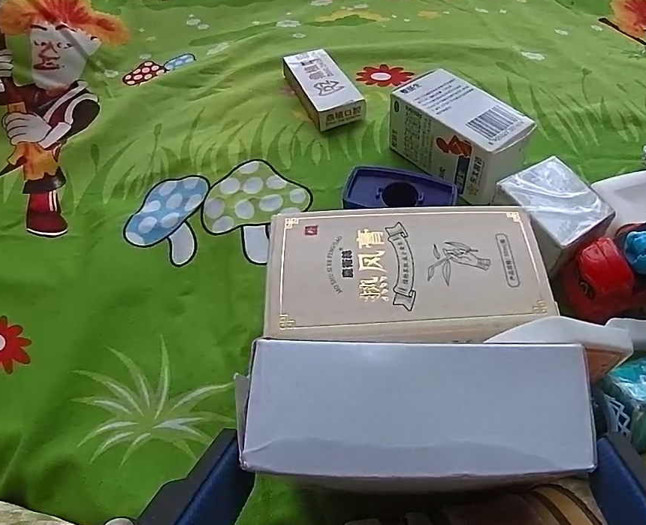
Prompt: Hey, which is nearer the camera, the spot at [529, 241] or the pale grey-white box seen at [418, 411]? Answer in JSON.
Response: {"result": "pale grey-white box seen at [418, 411]"}

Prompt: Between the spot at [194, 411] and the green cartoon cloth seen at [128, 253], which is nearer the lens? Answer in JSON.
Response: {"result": "spot at [194, 411]"}

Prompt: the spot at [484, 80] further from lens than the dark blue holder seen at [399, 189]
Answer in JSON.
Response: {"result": true}

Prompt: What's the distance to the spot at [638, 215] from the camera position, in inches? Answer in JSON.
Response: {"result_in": 7.4}

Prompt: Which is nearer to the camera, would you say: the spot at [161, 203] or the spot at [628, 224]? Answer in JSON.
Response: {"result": "spot at [628, 224]"}

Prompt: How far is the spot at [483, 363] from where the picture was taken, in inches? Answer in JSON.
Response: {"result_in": 4.2}

